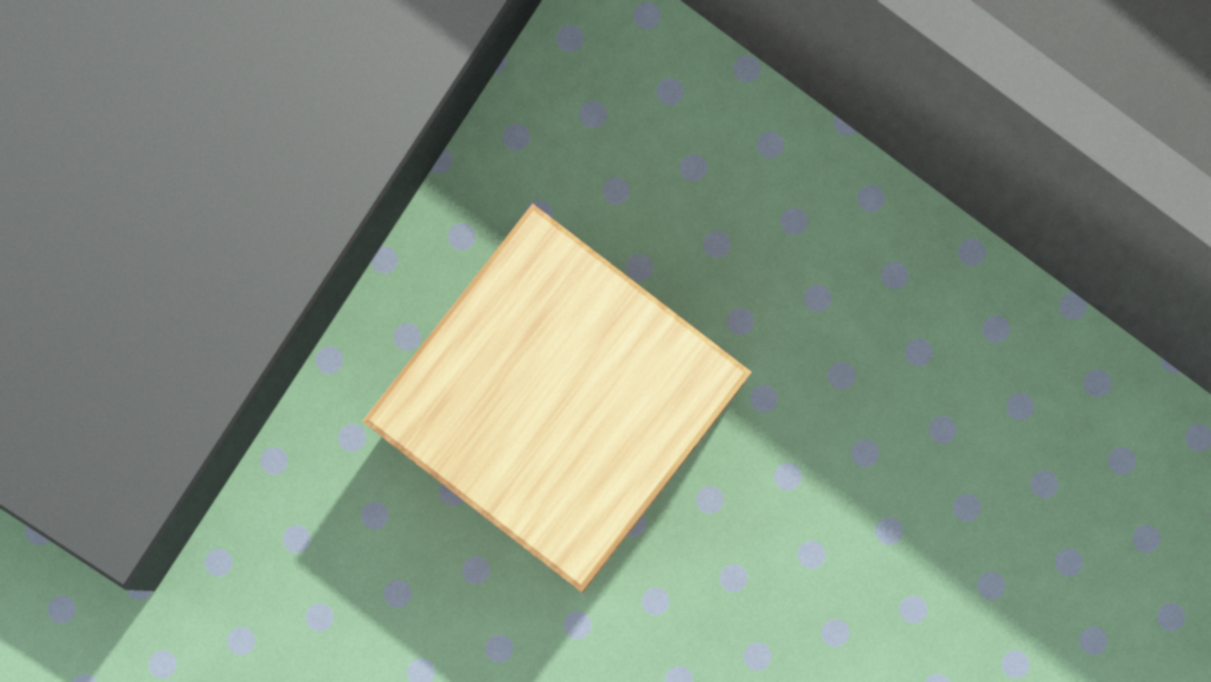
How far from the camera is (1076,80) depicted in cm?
54.8

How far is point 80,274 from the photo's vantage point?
62.2 cm

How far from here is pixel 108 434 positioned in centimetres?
61.9

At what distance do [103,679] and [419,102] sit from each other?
14.5 centimetres

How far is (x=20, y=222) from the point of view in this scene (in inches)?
24.51

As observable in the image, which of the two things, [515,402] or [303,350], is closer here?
[515,402]

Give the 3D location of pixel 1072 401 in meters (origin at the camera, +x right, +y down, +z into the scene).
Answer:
(0.102, 0.013, 0.664)

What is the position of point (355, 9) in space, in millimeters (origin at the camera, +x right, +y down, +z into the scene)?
(-52, -68, 627)

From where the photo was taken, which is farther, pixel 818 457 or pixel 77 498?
pixel 818 457

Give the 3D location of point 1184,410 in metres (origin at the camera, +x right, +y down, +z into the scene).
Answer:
(0.126, 0.015, 0.663)

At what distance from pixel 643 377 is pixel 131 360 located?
10.5 centimetres

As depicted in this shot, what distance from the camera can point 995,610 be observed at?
25.96 inches

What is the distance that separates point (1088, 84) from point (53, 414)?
23.4cm

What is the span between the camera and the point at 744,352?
664 millimetres

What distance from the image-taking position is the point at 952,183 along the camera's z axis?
64.9 cm

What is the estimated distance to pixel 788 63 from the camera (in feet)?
2.14

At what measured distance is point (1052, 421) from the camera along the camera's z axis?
26.11 inches

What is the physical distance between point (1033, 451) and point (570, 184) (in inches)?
4.58

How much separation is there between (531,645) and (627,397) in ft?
0.25

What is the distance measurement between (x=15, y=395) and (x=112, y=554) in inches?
1.50

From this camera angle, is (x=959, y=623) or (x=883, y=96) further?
(x=959, y=623)
